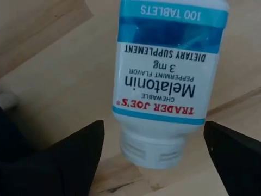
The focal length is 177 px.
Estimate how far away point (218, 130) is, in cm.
9.1
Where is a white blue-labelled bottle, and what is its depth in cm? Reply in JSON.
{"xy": [167, 81], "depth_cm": 8.0}
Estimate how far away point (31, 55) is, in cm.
11.9
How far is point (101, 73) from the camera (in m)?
0.120
